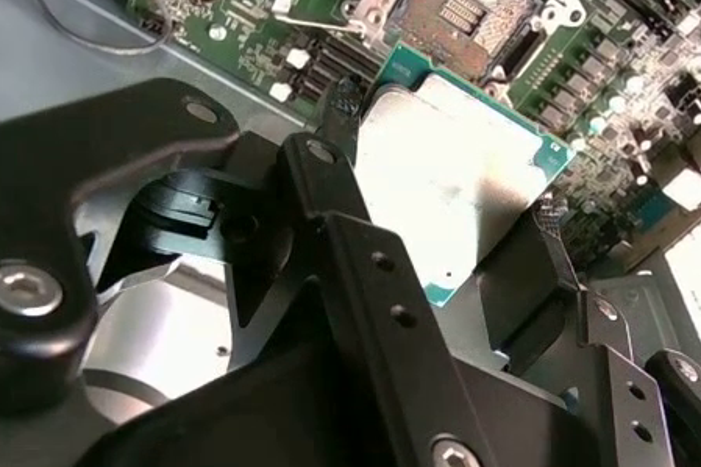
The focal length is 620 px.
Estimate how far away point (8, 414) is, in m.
0.065
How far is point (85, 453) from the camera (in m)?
0.066
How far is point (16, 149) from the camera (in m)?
0.078
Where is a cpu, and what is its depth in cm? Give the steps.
Pixel: (455, 175)
Edge pixels: (357, 135), (507, 229)
Span in the image = sqrt((507 - 357)^2 + (229 - 135)^2) = 177 px
True span ≈ 4.5 cm
Distance = focal length * true span / span in the image = 620 * 4.5 / 177 = 15.8 cm
